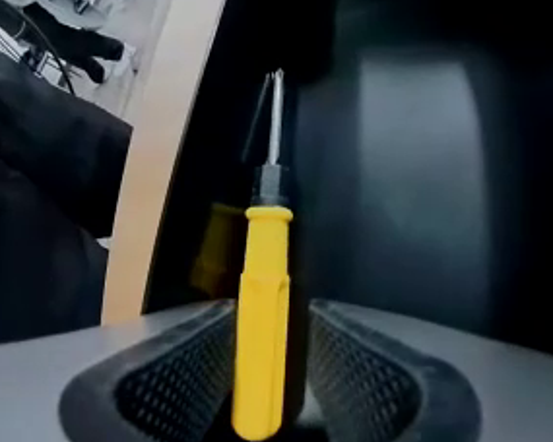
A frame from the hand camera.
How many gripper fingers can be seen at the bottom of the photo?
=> There are two gripper fingers.
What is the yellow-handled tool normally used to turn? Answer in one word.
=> Screws
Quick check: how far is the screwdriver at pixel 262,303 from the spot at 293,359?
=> Roughly 28 millimeters
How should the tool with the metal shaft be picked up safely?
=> Hold it by its handle and keep the tip pointed away from people.
